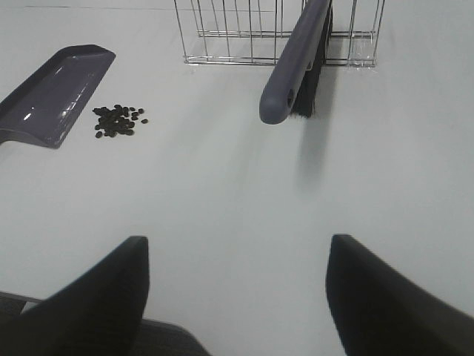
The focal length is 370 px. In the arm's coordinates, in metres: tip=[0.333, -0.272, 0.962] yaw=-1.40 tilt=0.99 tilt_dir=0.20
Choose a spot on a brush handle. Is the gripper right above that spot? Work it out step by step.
Brush handle: at (292, 63)
Where the gripper would land: below the picture
Offset right in the picture ≈ 0.054 m
Offset up in the picture ≈ 0.245 m
Picture right, in the arm's axes = (cos(yaw), sin(yaw)) = (cos(-1.40), sin(-1.40)) = (0.170, -0.985)
Picture up, in the arm's axes = (-sin(yaw), cos(yaw)) = (0.985, 0.170)
Move = offset right × picture right + offset up × picture up = 0.054 × (0.170, -0.985) + 0.245 × (0.985, 0.170) = (0.251, -0.012) m
New position = tip + move = (0.333, -0.272) + (0.251, -0.012) = (0.584, -0.284) m
Length of the move = √(0.251² + (-0.012)²) = 0.251 m
Lined up (within 0.02 m)? 0.251 ≥ 0.02, so no
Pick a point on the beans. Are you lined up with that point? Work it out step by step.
Beans: at (117, 122)
Where the gripper would land: below the picture
Offset right in the picture ≈ -0.173 m
Offset up in the picture ≈ 0.312 m
Picture right, in the arm's axes = (cos(yaw), sin(yaw)) = (cos(-1.40), sin(-1.40)) = (0.170, -0.985)
Picture up, in the arm's axes = (-sin(yaw), cos(yaw)) = (0.985, 0.170)
Move = offset right × picture right + offset up × picture up = -0.173 × (0.170, -0.985) + 0.312 × (0.985, 0.170) = (0.278, 0.223) m
New position = tip + move = (0.333, -0.272) + (0.278, 0.223) = (0.611, -0.049) m
Length of the move = √(0.278² + 0.223²) = 0.356 m
Lined up (within 0.02 m)? 0.356 ≥ 0.02, so no
